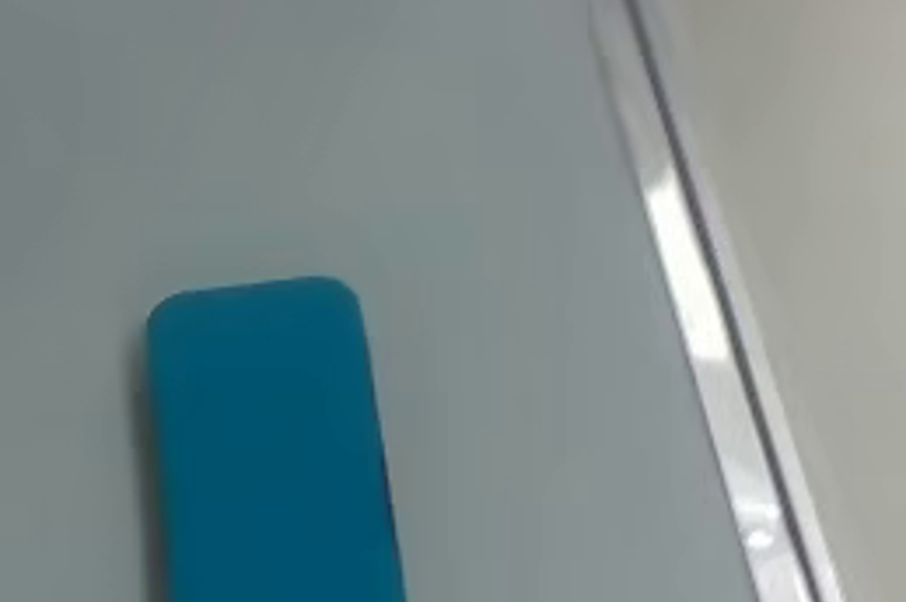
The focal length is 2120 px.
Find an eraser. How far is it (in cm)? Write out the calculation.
Location: (278, 512)
Edge pixels: (155, 530), (388, 504)
Size in the image = √((388 - 155)² + (530 - 504)²) = 234 px
True size ≈ 5.2 cm
Distance = focal length × true size / size in the image = 2120 × 5.2 / 234 = 47.1 cm
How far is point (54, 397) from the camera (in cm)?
52.1
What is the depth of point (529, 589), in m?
0.48
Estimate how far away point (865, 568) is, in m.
0.47
